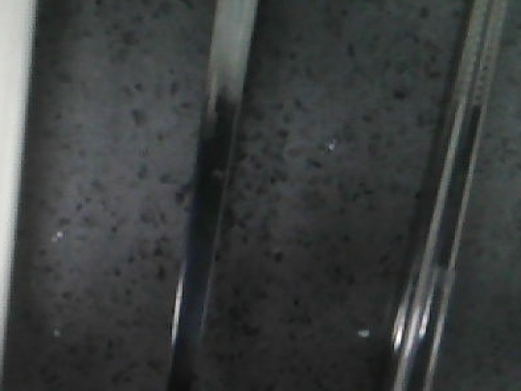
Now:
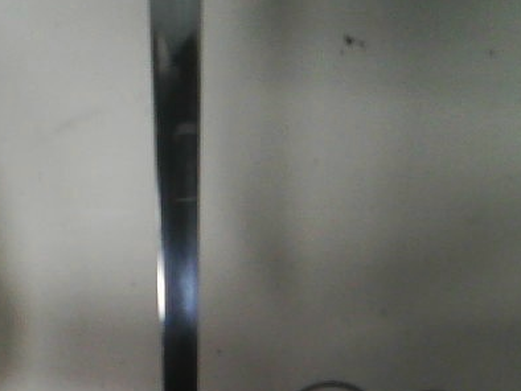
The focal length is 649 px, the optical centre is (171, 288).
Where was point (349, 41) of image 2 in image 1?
out of view
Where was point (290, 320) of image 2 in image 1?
out of view
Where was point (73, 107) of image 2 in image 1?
out of view
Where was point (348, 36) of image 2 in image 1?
out of view
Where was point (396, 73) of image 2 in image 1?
out of view
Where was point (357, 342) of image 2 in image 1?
out of view
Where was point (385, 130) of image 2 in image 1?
out of view
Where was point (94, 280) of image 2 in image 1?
out of view
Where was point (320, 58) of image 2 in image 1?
out of view
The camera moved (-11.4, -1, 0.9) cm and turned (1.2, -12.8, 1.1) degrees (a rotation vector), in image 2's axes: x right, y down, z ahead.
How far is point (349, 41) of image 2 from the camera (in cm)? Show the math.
Match in image 1: out of view, so can't triangulate
Depth by eye ~ 13.8 cm
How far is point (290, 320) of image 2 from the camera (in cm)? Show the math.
Match in image 1: out of view, so can't triangulate
Depth by eye ~ 15.0 cm
